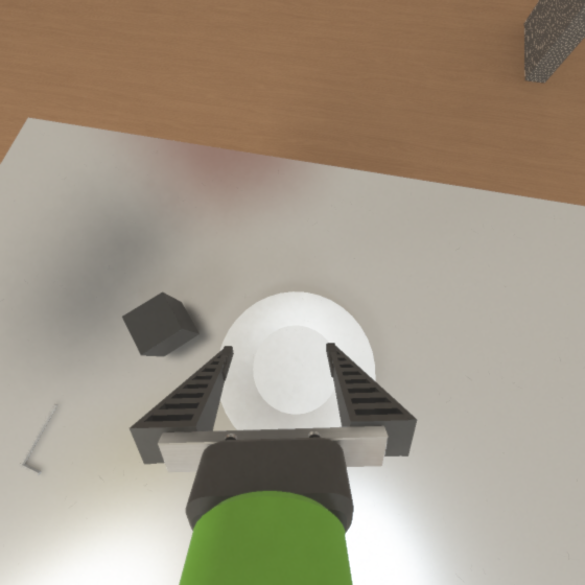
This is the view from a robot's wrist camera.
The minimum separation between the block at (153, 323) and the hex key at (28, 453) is 110 mm.
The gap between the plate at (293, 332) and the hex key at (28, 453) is 164 mm.
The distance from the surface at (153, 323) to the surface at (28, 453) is 176 mm.
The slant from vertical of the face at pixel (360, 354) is 77°.
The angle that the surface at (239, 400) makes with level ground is 14°.
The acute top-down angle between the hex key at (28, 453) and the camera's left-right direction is 70°.
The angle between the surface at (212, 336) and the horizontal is 0°.
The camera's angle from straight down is 15°.
